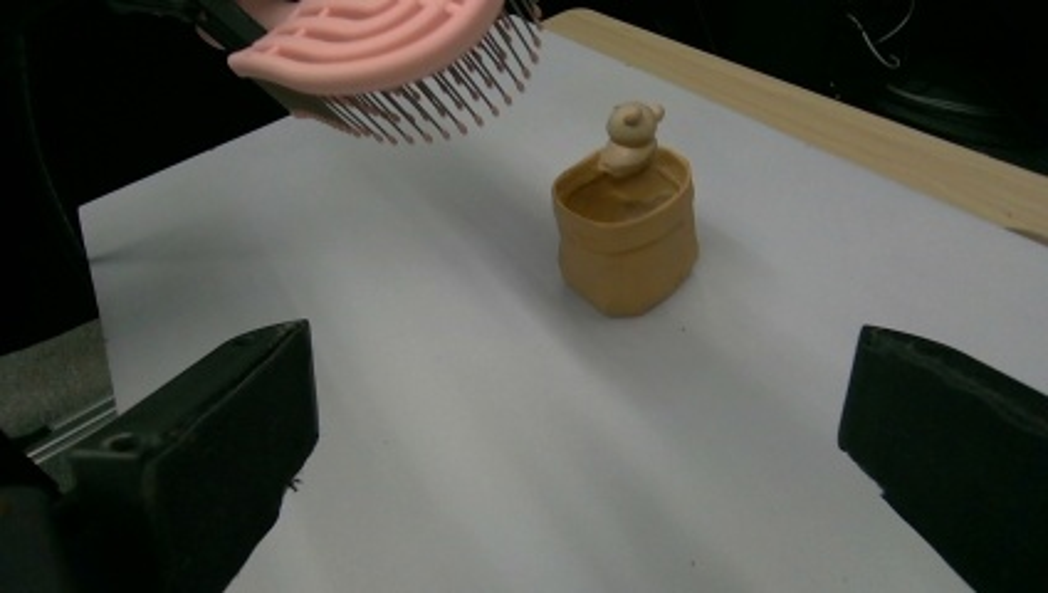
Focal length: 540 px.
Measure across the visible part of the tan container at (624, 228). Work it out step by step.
True size ≈ 7.2 cm
Edges: (562, 239), (692, 228)
Apparent size = √((692 − 562)² + (239 − 228)²) = 130 px
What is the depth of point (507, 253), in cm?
37.7
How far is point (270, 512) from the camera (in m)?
0.074
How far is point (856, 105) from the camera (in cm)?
152.5
